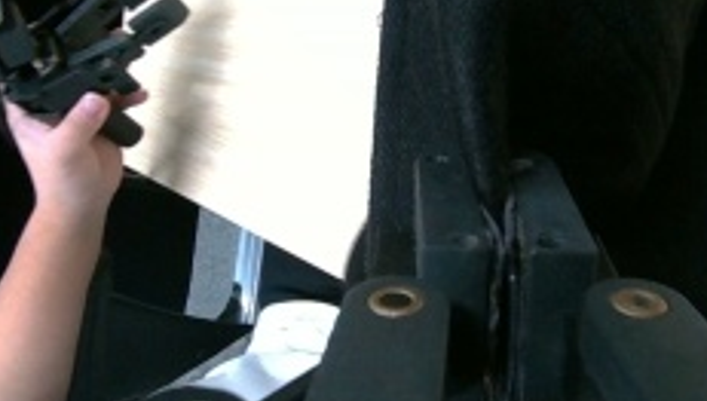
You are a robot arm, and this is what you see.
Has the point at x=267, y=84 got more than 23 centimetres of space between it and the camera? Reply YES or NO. YES
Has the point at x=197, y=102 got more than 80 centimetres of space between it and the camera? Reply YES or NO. NO
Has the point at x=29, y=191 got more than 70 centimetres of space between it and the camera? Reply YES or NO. YES
